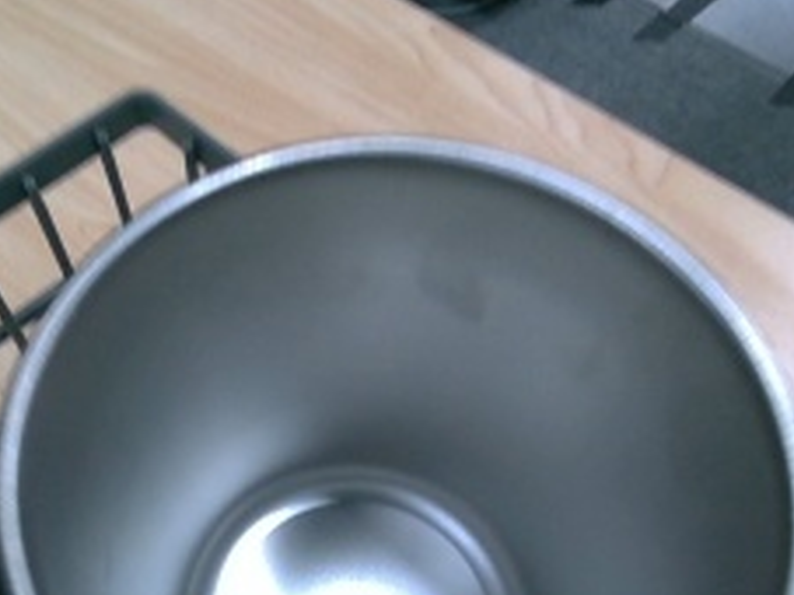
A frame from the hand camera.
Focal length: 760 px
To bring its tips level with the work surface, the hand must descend 12 cm.
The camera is 22 cm above the work surface.
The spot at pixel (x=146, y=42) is 0 cm above the work surface.
